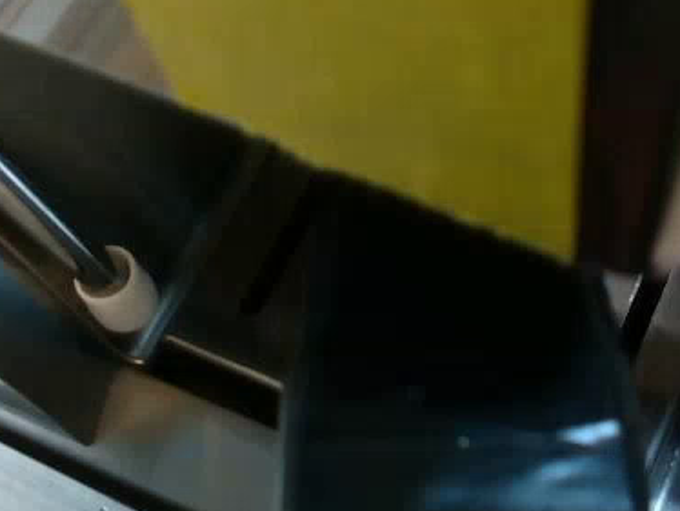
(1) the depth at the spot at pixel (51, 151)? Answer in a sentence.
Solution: It's 8.3 inches away.
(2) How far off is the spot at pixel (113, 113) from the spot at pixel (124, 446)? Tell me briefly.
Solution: About 3.0 inches, straight-line.
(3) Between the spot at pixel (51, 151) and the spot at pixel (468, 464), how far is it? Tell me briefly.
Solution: Straight line: 5.8 inches.
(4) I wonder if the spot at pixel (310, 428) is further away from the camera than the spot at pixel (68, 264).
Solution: No.
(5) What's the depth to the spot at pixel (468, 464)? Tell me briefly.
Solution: 3.2 inches.
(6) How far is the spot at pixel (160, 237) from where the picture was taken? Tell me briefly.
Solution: 9.8 inches from the camera.
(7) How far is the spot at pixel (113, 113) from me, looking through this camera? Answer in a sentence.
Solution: I'd say 8.8 inches.
